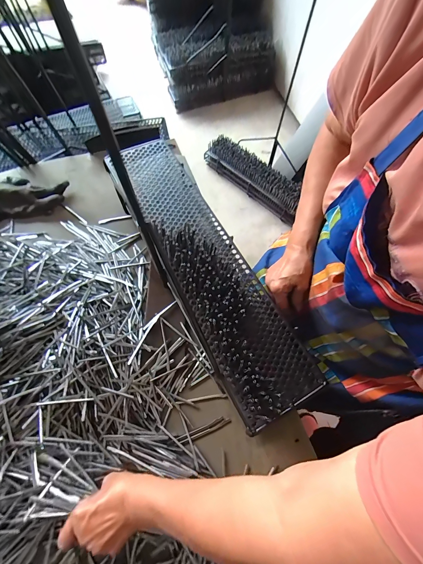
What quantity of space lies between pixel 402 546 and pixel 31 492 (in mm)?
493

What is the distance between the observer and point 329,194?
0.343 m

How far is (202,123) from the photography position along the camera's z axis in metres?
1.453

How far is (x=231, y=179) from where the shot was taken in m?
1.272

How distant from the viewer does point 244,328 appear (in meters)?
0.425

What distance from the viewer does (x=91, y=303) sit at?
0.497 metres

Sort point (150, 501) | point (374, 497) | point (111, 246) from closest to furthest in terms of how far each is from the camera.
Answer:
point (374, 497) → point (150, 501) → point (111, 246)

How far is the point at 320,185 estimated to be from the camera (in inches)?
16.67

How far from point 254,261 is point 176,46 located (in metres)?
1.242

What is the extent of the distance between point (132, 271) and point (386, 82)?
0.497m

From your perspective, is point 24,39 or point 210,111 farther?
point 210,111

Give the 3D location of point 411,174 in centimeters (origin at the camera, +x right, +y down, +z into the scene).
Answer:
(15.7, -8.4, 19.8)

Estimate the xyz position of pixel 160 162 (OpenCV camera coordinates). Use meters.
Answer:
(-0.112, -0.263, 0.555)

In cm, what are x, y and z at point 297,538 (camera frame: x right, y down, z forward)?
(6.7, 19.9, 19.6)

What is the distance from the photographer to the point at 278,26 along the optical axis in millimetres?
1352

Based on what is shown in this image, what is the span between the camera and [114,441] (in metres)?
0.430

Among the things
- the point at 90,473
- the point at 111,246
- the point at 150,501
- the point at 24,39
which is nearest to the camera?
the point at 150,501

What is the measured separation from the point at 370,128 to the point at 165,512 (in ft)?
1.530

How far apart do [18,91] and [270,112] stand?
1236 mm

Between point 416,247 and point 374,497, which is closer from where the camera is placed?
point 374,497

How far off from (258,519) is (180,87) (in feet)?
5.678

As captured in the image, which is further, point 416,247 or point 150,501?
point 150,501

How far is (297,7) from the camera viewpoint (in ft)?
3.844
